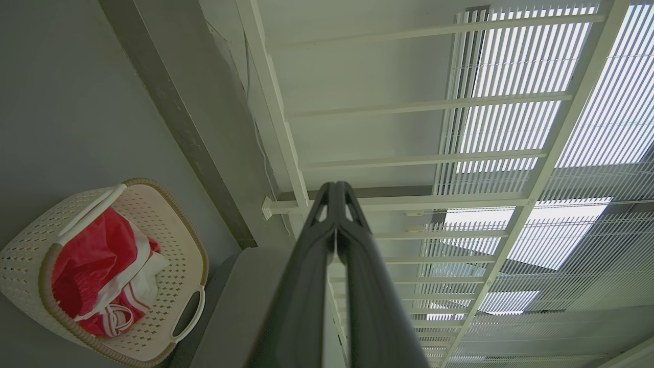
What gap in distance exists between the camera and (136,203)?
0.453 meters

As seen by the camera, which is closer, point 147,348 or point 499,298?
point 147,348

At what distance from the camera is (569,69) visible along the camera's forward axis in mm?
737

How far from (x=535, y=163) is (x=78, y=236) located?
1145 millimetres

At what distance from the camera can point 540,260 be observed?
4.317 feet

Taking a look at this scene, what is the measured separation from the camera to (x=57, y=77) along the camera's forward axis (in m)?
0.391

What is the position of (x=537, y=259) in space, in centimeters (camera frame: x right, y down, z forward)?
(117.2, 46.6, 131.8)

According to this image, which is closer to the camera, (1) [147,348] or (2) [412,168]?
(1) [147,348]

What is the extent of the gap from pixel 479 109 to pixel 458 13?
1.005 feet

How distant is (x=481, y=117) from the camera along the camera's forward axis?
2.756ft

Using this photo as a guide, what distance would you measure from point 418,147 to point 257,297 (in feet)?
2.796

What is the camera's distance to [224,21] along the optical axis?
765 mm

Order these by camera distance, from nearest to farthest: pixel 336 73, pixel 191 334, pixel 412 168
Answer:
pixel 191 334, pixel 336 73, pixel 412 168

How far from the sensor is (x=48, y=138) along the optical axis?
37.5 centimetres

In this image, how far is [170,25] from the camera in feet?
1.834

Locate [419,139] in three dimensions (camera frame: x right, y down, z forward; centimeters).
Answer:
(39.9, -15.6, 105.6)

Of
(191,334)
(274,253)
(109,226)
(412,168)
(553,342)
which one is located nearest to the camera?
(109,226)

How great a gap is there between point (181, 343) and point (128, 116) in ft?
1.737

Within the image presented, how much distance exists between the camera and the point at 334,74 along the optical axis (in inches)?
35.76

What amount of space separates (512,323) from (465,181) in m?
1.528

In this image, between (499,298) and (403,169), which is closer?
(403,169)

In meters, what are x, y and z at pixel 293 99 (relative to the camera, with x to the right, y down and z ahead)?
(-0.128, -0.301, 0.978)

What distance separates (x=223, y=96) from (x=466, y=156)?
2.597ft
